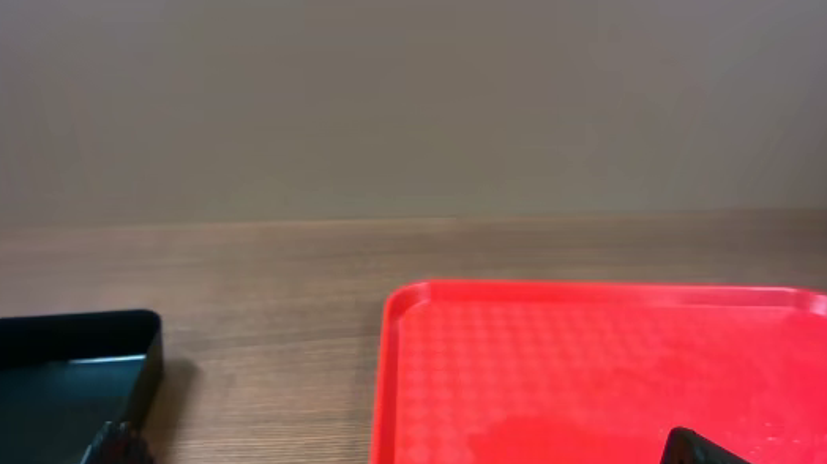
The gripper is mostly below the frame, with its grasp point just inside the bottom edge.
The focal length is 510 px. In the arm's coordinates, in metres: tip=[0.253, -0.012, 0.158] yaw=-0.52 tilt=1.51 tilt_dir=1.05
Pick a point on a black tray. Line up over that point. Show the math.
Black tray: pixel (10, 385)
Going straight down, the gripper lands: below the picture
Gap right in the picture ≈ -0.272 m
Gap up in the picture ≈ 0.204 m
Picture right, in the arm's axes = (cos(yaw), sin(yaw)) = (cos(-0.52), sin(-0.52)) = (0.868, -0.497)
Picture up, in the arm's axes = (-sin(yaw), cos(yaw)) = (0.497, 0.868)
Move = gap right × picture right + gap up × picture up = -0.272 × (0.868, -0.497) + 0.204 × (0.497, 0.868) = (-0.135, 0.312) m
Goal = tip + move = (0.253, -0.012) + (-0.135, 0.312) = (0.118, 0.300) m
Length of the move = √((-0.135)² + 0.312²) = 0.340 m
Lined up before the move (within 0.02 m)? 0.340 ≥ 0.02, so no
